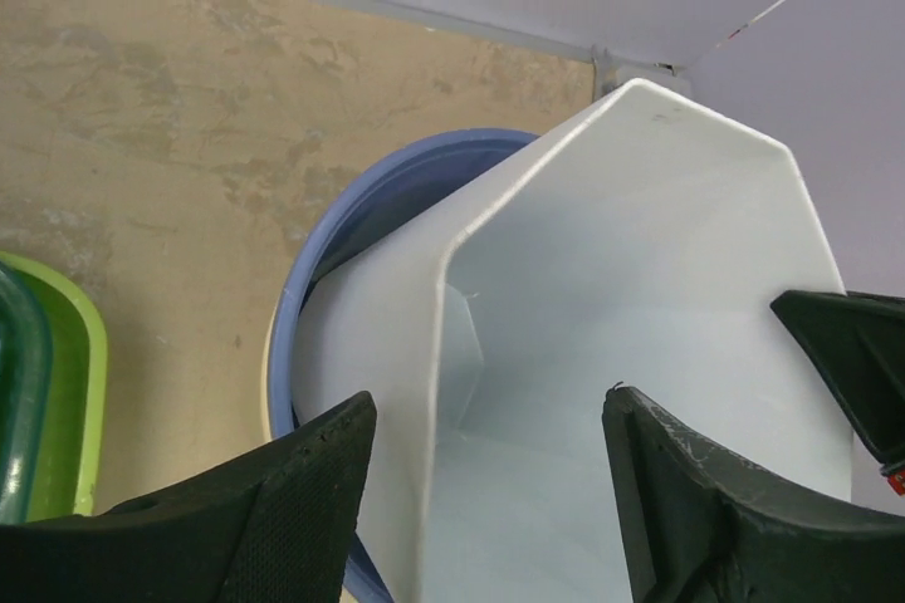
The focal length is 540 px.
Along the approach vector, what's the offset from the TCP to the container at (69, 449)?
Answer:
7.1 centimetres
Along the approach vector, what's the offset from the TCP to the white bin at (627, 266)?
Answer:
12.9 centimetres
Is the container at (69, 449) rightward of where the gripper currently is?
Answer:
no
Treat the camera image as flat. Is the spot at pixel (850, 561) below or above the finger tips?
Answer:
below
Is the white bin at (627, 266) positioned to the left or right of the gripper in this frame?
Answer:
right
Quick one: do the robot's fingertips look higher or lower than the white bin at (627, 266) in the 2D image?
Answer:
lower
